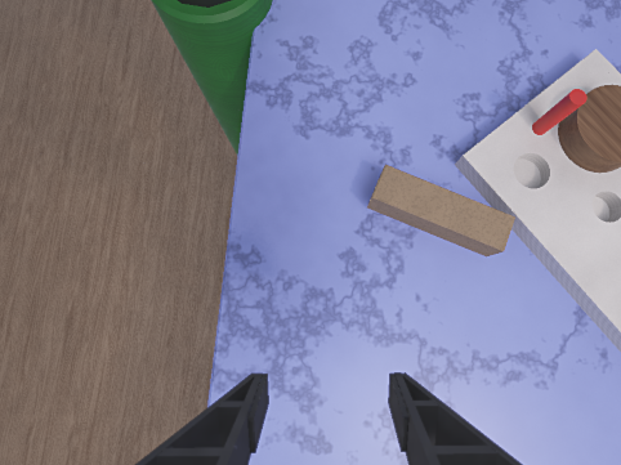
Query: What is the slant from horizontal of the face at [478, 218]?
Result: 0°
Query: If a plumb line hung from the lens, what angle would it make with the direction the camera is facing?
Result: 13°
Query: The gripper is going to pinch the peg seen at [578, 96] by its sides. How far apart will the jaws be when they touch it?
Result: 1 cm
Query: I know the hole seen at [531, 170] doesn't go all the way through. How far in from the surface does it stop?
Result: 1 cm
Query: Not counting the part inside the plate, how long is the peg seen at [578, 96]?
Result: 3 cm
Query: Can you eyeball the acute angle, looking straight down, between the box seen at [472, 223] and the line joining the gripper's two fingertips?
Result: 22°
